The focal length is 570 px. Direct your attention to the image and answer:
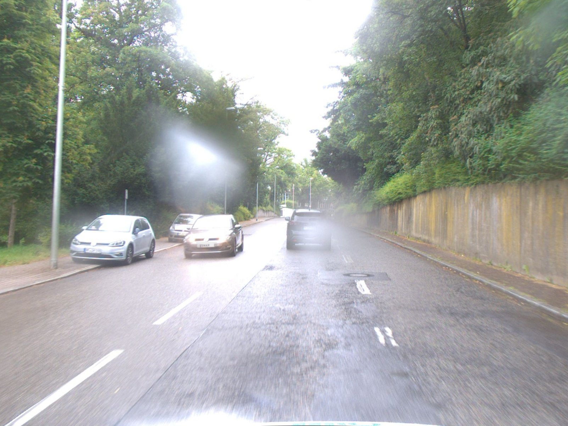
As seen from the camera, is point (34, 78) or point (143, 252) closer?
point (143, 252)

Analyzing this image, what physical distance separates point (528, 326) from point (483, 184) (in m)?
10.4

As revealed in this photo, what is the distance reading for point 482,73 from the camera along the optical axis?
14.8 meters

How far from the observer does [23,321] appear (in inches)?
328

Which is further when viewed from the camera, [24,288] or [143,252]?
[143,252]

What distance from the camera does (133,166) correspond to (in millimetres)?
29446

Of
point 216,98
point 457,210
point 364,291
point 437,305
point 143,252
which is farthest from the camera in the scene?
point 216,98

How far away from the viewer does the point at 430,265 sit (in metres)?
16.9

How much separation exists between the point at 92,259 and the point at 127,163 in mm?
11440

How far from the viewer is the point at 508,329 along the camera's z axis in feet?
25.0

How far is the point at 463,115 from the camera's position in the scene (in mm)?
17847

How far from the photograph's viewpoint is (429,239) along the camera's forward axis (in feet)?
86.8

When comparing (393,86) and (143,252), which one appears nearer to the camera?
(143,252)

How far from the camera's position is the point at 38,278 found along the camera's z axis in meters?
14.2

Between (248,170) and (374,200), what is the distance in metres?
26.2

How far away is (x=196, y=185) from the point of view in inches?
1596

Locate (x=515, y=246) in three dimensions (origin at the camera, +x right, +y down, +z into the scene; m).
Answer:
(6.02, 0.82, 14.69)

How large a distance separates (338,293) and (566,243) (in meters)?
4.91

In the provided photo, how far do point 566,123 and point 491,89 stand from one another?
409 cm

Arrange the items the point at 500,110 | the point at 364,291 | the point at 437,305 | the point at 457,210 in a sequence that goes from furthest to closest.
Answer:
the point at 457,210 > the point at 500,110 > the point at 364,291 > the point at 437,305

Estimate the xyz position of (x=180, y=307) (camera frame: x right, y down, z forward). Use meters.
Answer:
(-1.62, 1.42, 9.13)

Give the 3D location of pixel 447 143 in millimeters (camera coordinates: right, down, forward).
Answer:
(6028, -2427, 20963)

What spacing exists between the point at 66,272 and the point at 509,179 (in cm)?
1204
